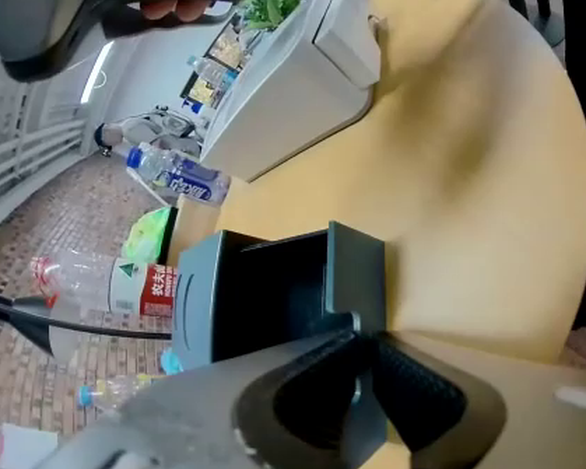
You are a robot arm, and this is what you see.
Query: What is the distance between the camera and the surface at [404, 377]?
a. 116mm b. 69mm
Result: b.
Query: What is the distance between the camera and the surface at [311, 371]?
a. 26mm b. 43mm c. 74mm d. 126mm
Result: c.
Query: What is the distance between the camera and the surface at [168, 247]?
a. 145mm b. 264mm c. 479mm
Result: c.
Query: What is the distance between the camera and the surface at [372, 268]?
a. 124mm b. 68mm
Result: a.
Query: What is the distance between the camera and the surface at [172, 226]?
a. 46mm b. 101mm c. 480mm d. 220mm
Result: c.
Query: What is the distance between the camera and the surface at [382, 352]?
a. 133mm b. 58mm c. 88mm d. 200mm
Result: c.
